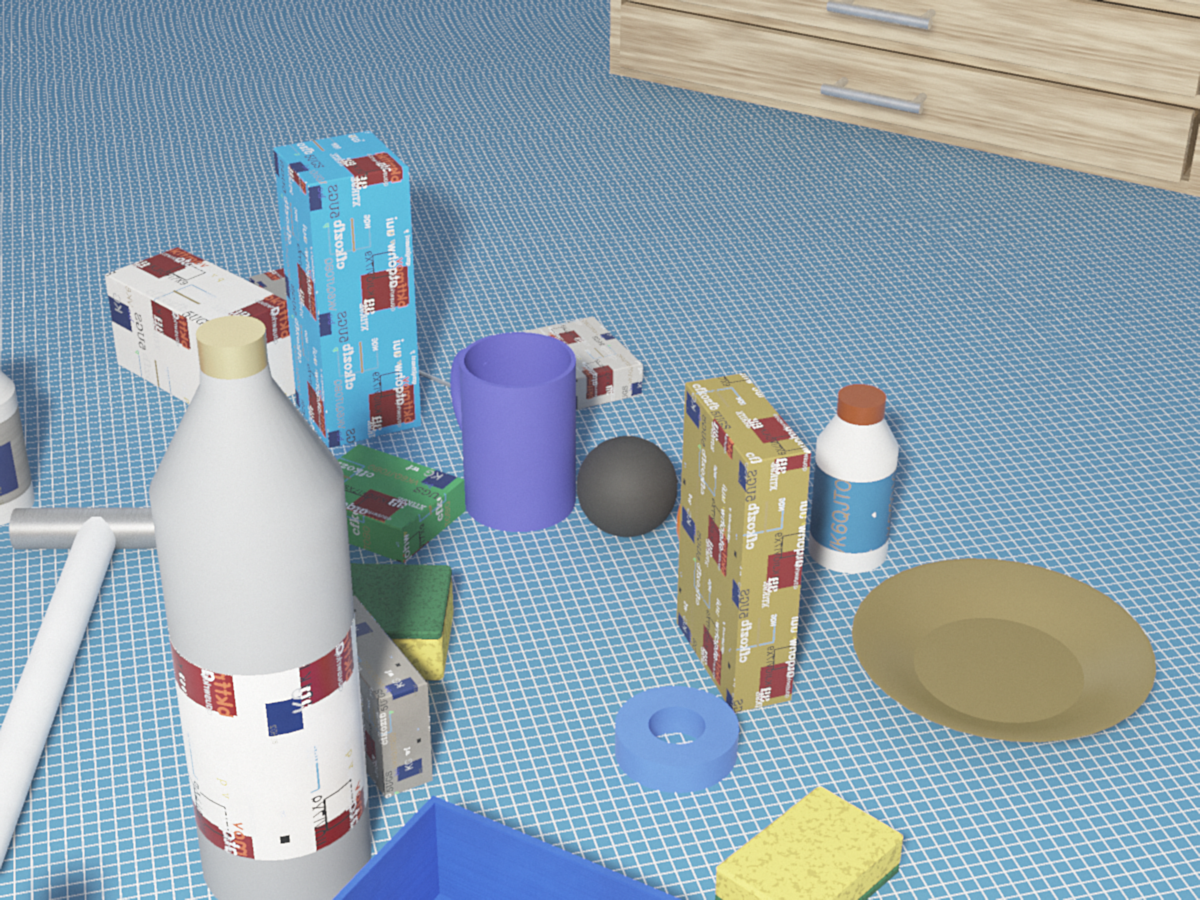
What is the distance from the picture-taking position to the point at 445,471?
129.9cm

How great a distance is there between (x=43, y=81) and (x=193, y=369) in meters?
0.730

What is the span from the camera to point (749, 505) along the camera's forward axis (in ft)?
3.290

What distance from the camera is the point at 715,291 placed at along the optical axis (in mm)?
1539

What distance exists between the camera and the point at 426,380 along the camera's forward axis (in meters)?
1.408

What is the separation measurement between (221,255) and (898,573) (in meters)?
0.708

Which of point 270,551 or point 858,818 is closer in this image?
point 270,551

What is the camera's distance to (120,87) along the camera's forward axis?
1.925 meters

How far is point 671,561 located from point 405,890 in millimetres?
355

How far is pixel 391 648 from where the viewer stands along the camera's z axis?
101.5cm

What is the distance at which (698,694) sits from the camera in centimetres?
106.3

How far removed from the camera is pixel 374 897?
2.918ft

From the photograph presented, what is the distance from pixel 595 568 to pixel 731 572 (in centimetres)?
17.8

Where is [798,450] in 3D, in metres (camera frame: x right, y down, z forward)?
(0.106, 0.000, 0.998)

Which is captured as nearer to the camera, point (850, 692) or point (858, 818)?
point (858, 818)

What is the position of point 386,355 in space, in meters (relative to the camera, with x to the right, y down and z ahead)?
(-0.150, -0.066, 1.307)

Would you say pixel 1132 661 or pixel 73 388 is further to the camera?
pixel 73 388

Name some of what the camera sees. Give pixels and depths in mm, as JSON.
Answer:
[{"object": "ball", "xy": [627, 486], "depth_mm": 1189}]
